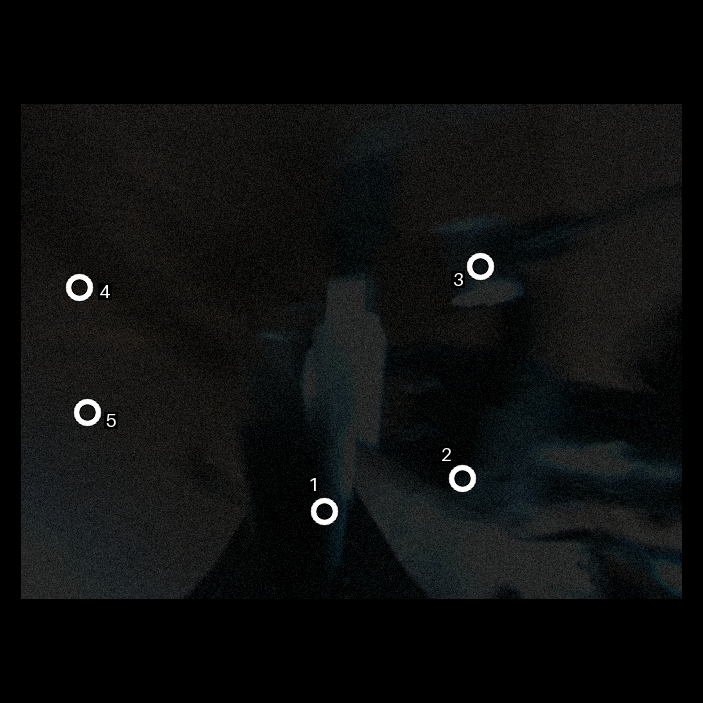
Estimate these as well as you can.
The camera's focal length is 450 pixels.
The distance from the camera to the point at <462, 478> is 18.0cm.
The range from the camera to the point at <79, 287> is 23.4cm.
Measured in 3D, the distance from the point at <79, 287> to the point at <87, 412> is 7.0cm.
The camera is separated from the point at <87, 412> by 23.5cm.
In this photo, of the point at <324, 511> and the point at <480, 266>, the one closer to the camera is the point at <324, 511>.
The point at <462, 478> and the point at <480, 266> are 9.1cm apart.
